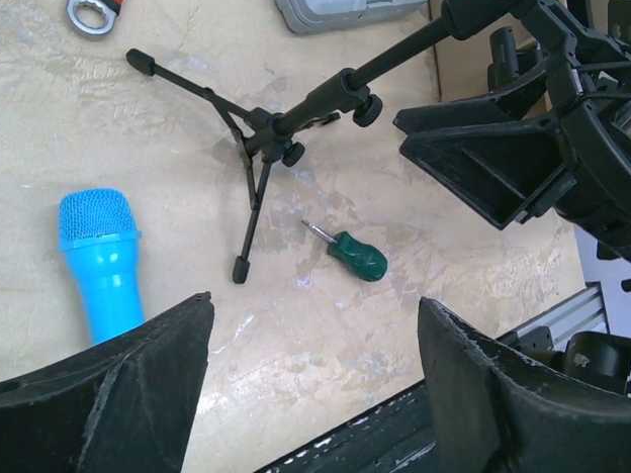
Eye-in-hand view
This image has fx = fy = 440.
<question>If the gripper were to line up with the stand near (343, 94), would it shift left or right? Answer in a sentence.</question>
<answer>With respect to the fingers, the stand near (343, 94) is located on the right.</answer>
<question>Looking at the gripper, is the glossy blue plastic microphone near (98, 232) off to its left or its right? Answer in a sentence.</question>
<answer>Relative to the gripper, the glossy blue plastic microphone near (98, 232) is on the left.</answer>
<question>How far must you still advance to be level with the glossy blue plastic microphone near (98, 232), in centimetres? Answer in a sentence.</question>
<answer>Measured along the approach axis, the fingertips are short of the glossy blue plastic microphone near (98, 232) by 9.8 cm.</answer>
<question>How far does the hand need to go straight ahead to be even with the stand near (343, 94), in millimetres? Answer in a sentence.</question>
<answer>Ignoring sideways offset, the stand near (343, 94) is ahead of the fingertips along the approach axis by 163 mm.</answer>
